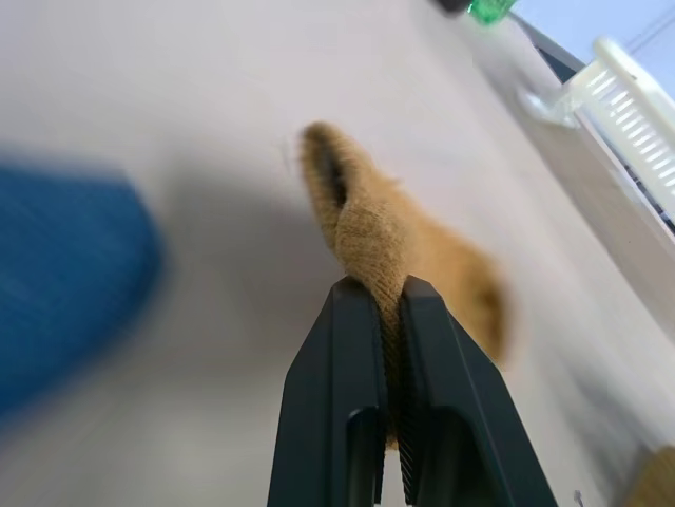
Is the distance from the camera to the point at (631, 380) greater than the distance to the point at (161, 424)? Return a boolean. True
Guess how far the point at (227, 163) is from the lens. That's 146 millimeters.
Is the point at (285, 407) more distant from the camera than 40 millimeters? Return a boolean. True
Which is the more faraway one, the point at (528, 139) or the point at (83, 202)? Farther: the point at (528, 139)
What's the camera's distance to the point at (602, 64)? About 387 millimeters from the camera.
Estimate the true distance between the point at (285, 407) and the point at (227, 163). Roughly 105 millimeters.
